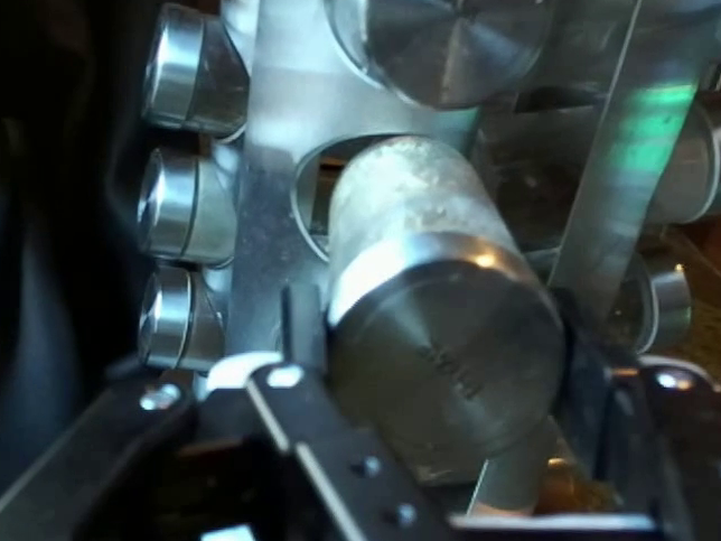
<question>camera to the surface at column 517, row 169 longer than camera to the surface at column 469, row 53?</question>
<answer>Yes.</answer>
<question>what depth is the surface at column 507, row 149 at
A rough figure will do.</question>
<answer>It's 0.29 meters away.</answer>
<question>Estimate the distance between the camera and the surface at column 166, row 436. A rough figure will do.</question>
<answer>0.11 meters.</answer>
<question>Does the surface at column 689, row 503 fall at a range of less than 0.04 meters from the camera?</question>
<answer>No.</answer>
<question>Does the surface at column 690, row 413 sit beyond the 0.055 meters mark from the camera?</question>
<answer>Yes.</answer>
<question>How much distance separates the camera from the surface at column 602, row 12? A rough figure will do.</question>
<answer>0.26 meters or so.</answer>
